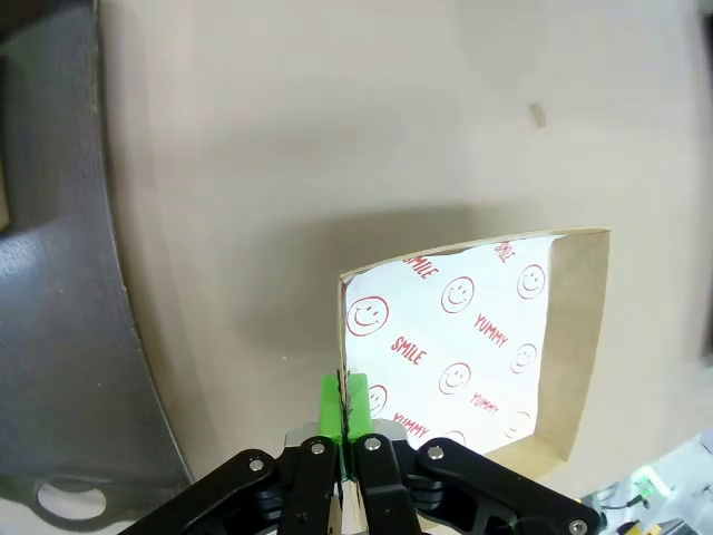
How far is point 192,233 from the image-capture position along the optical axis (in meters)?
0.22

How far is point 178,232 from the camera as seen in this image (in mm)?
219

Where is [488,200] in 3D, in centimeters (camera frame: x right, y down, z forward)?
(8.1, -4.5, 23.5)

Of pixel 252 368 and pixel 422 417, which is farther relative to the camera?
pixel 252 368

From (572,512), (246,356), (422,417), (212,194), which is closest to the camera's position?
(572,512)

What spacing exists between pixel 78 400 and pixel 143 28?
0.25 m

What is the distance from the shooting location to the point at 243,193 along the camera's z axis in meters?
0.22

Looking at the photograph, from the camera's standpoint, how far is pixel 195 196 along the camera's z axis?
0.707ft

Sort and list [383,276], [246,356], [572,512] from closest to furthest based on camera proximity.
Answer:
[572,512] < [383,276] < [246,356]

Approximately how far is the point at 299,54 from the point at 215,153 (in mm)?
73

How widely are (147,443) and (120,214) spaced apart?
16.3 cm

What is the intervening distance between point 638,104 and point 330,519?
0.32 metres

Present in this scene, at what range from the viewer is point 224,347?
0.24 m

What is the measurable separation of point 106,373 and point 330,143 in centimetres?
21.0

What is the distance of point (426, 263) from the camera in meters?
0.16

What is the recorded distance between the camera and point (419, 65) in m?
0.21

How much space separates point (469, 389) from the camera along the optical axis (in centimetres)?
17.5

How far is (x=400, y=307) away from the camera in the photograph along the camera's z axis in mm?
155

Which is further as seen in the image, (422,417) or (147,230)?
(147,230)

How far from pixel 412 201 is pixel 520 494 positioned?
0.590ft

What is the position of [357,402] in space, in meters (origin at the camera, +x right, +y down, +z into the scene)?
(0.000, 0.041, 0.124)

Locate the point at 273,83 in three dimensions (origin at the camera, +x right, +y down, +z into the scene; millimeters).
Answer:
(-46, -106, 205)

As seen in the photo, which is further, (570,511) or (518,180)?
(518,180)
